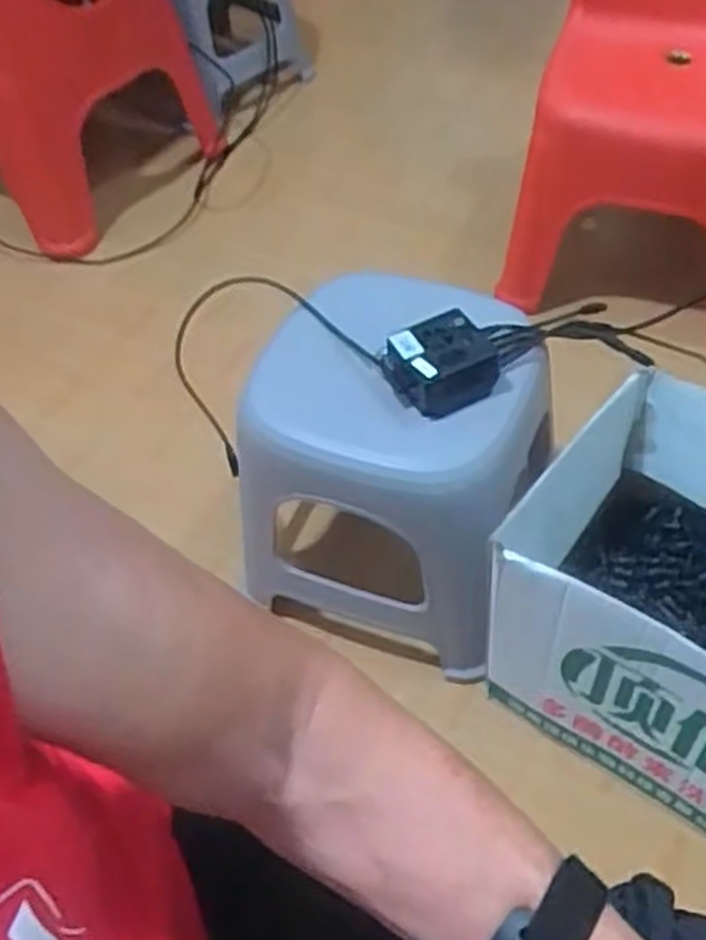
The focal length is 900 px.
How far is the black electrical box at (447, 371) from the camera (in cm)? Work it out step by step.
Opposite edges: (392, 387), (492, 341)
True span: about 10.0 cm
Span in pixels = sqrt((492 - 392)^2 + (387 - 341)^2) = 110 px
Depth = focal length * true span / span in pixels = 900 * 10.0 / 110 = 81.8 cm
